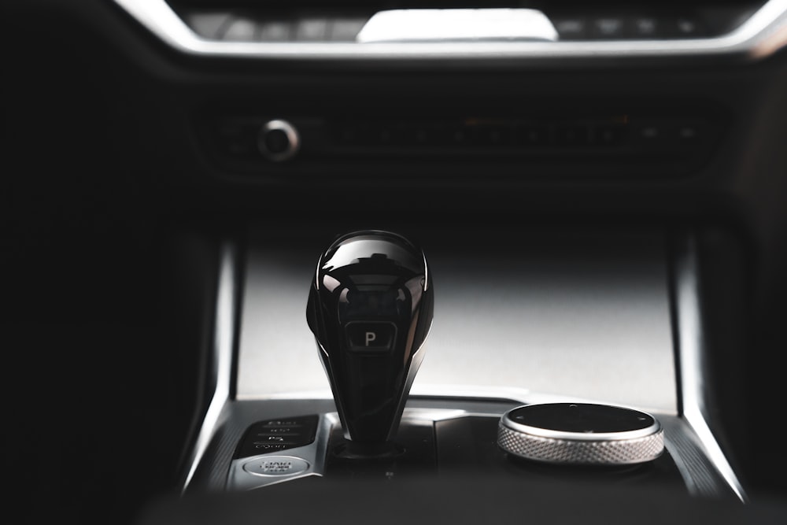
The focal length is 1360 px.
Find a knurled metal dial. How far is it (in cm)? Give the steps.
Location: (581, 434)
Endpoints: (497, 430), (663, 438)
Span in pixels = √((663 − 497)² + (438 − 430)²) = 166 px
True span ≈ 6.1 cm
Distance = focal length × true span / span in pixels = 1360 × 6.1 / 166 = 50.0 cm
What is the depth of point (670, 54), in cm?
55.9
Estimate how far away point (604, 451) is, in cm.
49.3
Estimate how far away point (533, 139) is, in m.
0.574
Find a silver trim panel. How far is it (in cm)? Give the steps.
Location: (694, 364)
Endpoints: (685, 241), (741, 500)
Span in pixels = √((741 − 685)² + (500 − 241)²) = 265 px
True span ≈ 11.9 cm
Distance = focal length × true span / span in pixels = 1360 × 11.9 / 265 = 61.1 cm
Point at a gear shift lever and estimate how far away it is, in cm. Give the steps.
Location: (371, 330)
Endpoints: (369, 453), (372, 230)
Span in pixels = √((372 − 369)² + (453 − 230)²) = 223 px
True span ≈ 8.3 cm
Distance = focal length × true span / span in pixels = 1360 × 8.3 / 223 = 50.6 cm
